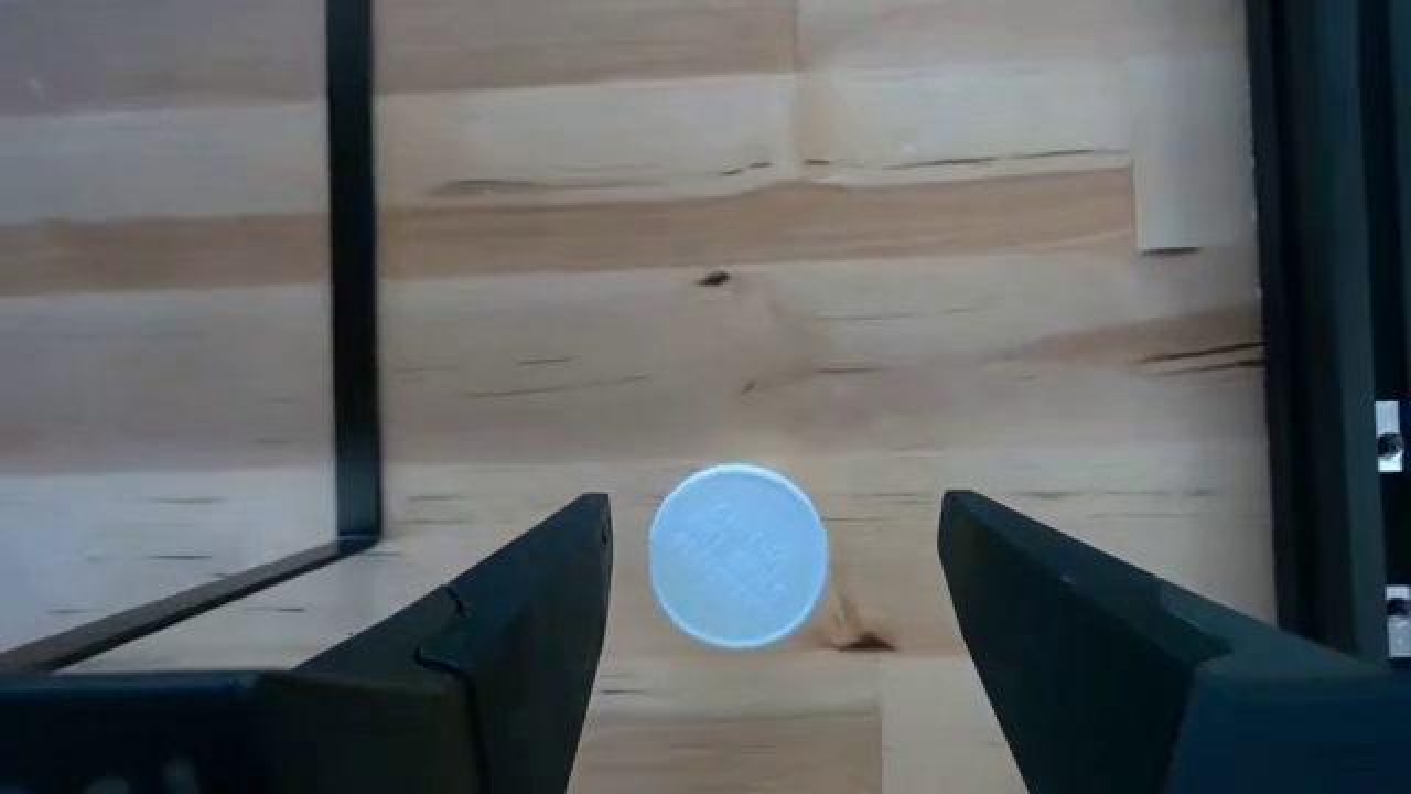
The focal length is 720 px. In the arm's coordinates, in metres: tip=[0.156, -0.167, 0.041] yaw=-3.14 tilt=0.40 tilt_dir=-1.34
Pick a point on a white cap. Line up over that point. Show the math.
White cap: pixel (737, 541)
Going straight down, the gripper lands at: (790, 519)
Error right in the picture ~ -0.007 m
Error up in the picture ~ -0.002 m
Picture right, in the arm's axes = (cos(yaw), sin(yaw)) = (cos(-3.14), sin(-3.14)) = (-1.000, -0.002)
Picture up, in the arm's axes = (-sin(yaw), cos(yaw)) = (0.002, -1.000)
Move = error right * picture right + error up * picture up = -0.007 * (-1.000, -0.002) + (-0.002) * (0.002, -1.000) = (0.007, 0.002) m
Target = tip + move = (0.156, -0.167) + (0.007, 0.002) = (0.163, -0.165) m
Distance to move = sqrt(0.007**2 + 0.002**2) = 0.007 m
Lined up before the move (within 0.02 m)? 0.007 < 0.02, so yes
